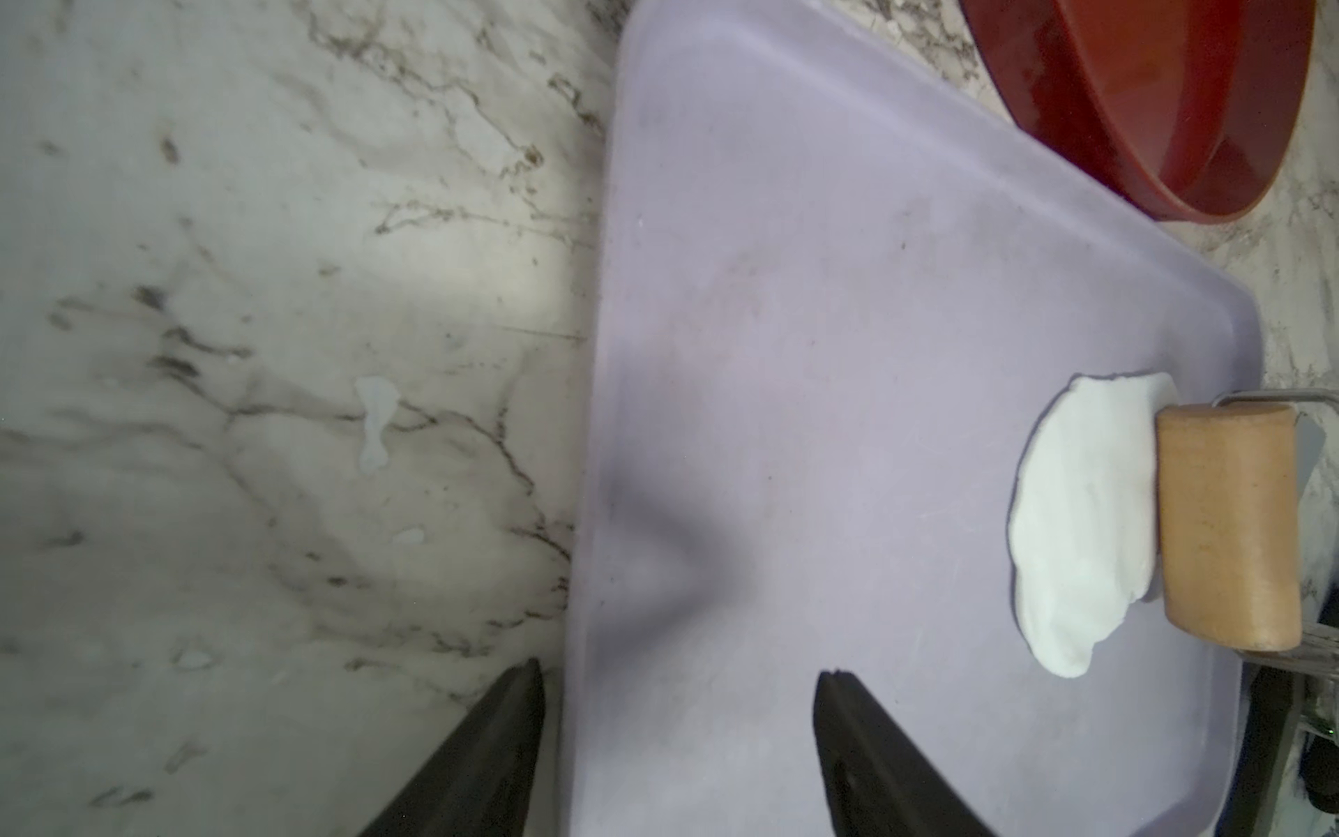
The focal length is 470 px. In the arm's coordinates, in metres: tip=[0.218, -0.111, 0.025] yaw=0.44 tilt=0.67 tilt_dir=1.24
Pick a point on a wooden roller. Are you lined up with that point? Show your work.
Wooden roller: at (1224, 448)
Where the gripper would land if it went straight down: (645, 660)
Error right in the image ≈ 0.253 m
Error up in the image ≈ 0.040 m
Image right, in the arm's axes = (cos(yaw), sin(yaw)) = (cos(0.44), sin(0.44)) = (0.905, 0.426)
Image up, in the arm's axes = (-sin(yaw), cos(yaw)) = (-0.426, 0.905)
Move = error right · image right + error up · image up = 0.253 · (0.905, 0.426) + 0.040 · (-0.426, 0.905) = (0.212, 0.144) m
Target = tip + move = (0.218, -0.111) + (0.212, 0.144) = (0.430, 0.033) m
Distance to move = √(0.212² + 0.144²) = 0.256 m
Lined up (within 0.02 m)? 0.256 ≥ 0.02, so no
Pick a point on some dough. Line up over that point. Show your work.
Dough: at (1085, 492)
Where the gripper would land if it went straight down: (645, 660)
Error right in the image ≈ 0.194 m
Error up in the image ≈ 0.023 m
Image right, in the arm's axes = (cos(yaw), sin(yaw)) = (cos(0.44), sin(0.44)) = (0.905, 0.426)
Image up, in the arm's axes = (-sin(yaw), cos(yaw)) = (-0.426, 0.905)
Move = error right · image right + error up · image up = 0.194 · (0.905, 0.426) + 0.023 · (-0.426, 0.905) = (0.166, 0.103) m
Target = tip + move = (0.218, -0.111) + (0.166, 0.103) = (0.384, -0.008) m
Distance to move = √(0.166² + 0.103²) = 0.195 m
Lined up to begin with (within 0.02 m)? 0.195 ≥ 0.02, so no
